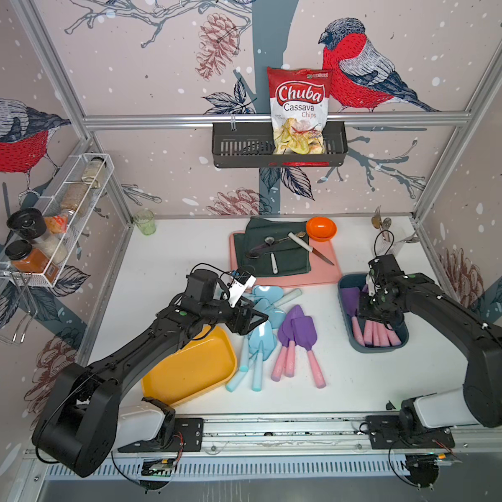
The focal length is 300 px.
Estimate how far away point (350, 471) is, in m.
0.704
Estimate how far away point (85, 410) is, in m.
0.472
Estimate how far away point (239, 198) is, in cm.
123.0
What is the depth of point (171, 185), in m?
1.165
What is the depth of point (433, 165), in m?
1.114
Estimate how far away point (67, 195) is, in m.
0.787
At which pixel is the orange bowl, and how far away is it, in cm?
(317, 228), 112.8 cm
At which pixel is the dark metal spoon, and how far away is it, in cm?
(254, 253), 110.2 cm
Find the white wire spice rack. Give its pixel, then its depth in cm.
(53, 230), 69.6 cm
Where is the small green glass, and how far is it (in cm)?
(144, 218), 118.6 cm
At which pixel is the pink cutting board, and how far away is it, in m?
(325, 268), 1.067 m
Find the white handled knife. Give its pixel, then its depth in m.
(293, 236), 1.140 m
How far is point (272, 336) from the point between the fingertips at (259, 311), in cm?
12.9
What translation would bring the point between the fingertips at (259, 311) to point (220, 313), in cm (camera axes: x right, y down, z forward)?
-9.4, -1.8, -9.5
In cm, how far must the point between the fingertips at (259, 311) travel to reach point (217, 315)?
14.1
